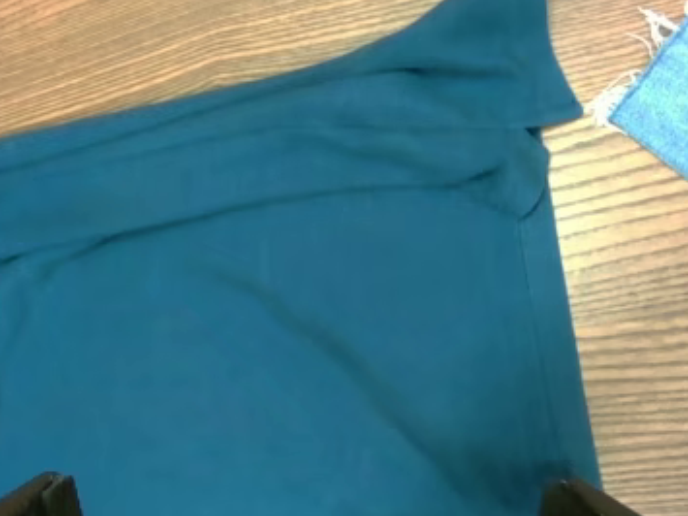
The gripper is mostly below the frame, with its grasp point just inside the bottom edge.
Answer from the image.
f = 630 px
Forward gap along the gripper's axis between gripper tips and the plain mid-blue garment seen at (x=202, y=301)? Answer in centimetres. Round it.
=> 33 centimetres
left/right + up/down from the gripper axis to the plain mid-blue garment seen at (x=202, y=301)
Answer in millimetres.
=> left 76 millimetres, down 130 millimetres
